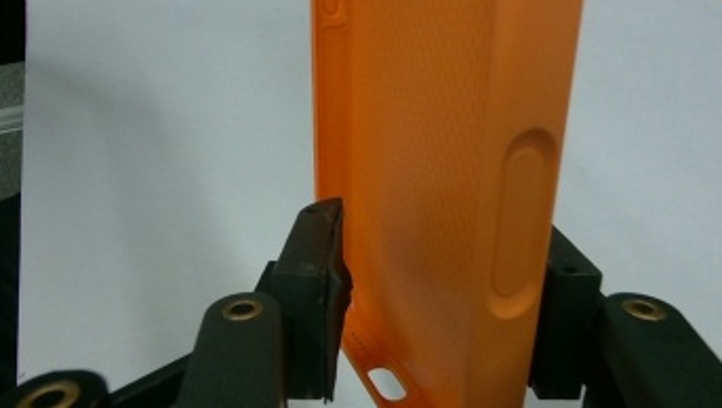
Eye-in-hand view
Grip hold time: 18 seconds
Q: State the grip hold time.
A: The grip hold time is 18 seconds.
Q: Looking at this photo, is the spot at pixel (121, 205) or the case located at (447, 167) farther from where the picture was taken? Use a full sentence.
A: Between the spot at pixel (121, 205) and the case located at (447, 167), the more distant from the lens is the spot at pixel (121, 205).
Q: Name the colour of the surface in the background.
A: plain white or pale grey
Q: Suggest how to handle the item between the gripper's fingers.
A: Grip it gently so it doesn't bend
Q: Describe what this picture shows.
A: A black two-fingered gripper holds an orange phone case in front of a plain pale surface.
